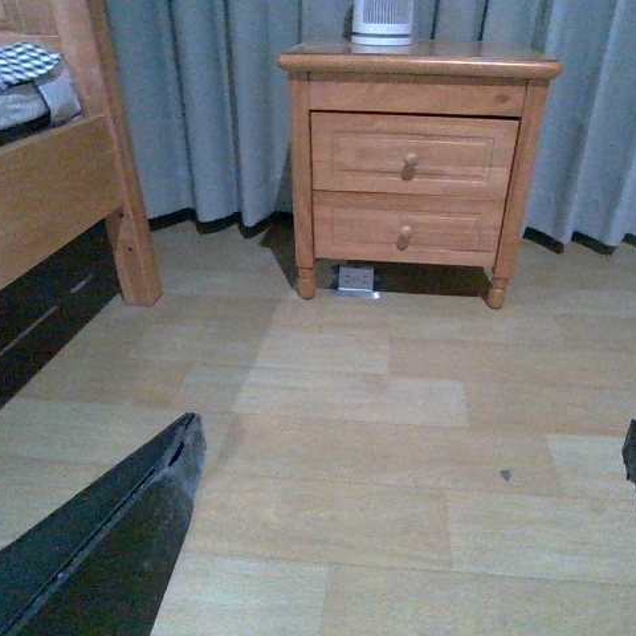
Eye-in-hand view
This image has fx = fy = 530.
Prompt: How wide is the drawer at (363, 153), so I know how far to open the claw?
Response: 13.8 centimeters

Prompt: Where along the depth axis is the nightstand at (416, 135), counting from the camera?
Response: 95.4 centimeters

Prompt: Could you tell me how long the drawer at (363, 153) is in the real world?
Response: 36.4 centimeters

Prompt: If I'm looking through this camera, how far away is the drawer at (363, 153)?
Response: 97.5 centimeters

